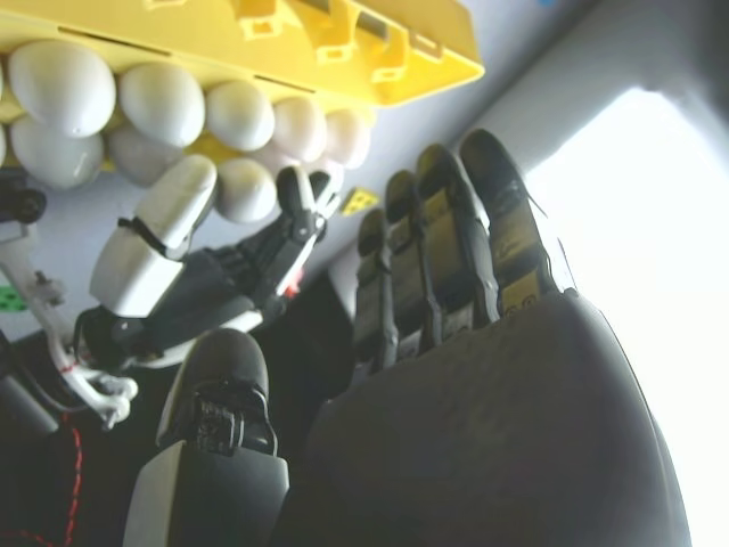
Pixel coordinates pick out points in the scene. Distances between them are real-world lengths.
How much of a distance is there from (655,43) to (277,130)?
29.9 cm

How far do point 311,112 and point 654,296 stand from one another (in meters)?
0.33

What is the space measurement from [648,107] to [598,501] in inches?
13.67

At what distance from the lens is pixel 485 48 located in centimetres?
30.8

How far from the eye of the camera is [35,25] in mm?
142

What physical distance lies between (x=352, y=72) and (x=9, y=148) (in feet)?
0.62

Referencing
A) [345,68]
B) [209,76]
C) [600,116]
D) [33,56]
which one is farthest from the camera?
[600,116]

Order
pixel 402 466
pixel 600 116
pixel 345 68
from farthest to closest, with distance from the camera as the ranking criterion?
pixel 600 116, pixel 345 68, pixel 402 466

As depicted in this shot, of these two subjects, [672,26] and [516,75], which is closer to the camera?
[672,26]

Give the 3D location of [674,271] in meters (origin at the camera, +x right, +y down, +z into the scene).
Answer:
(0.243, -0.010, 0.309)

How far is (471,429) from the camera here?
6.3cm

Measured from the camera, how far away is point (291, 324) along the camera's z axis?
2.428 ft

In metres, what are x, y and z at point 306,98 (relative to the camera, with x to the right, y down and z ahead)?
(-0.051, -0.119, 0.238)

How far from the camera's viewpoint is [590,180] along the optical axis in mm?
337

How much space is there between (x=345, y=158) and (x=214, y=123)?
9.4 cm

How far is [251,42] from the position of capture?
0.20 meters

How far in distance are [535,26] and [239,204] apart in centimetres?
29.0

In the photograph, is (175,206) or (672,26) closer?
(175,206)

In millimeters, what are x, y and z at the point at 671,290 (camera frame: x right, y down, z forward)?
(245, 5, 316)

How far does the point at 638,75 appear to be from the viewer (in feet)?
0.96

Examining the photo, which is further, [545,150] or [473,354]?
[545,150]

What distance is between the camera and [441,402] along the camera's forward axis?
0.07 metres

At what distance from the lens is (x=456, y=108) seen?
371 mm
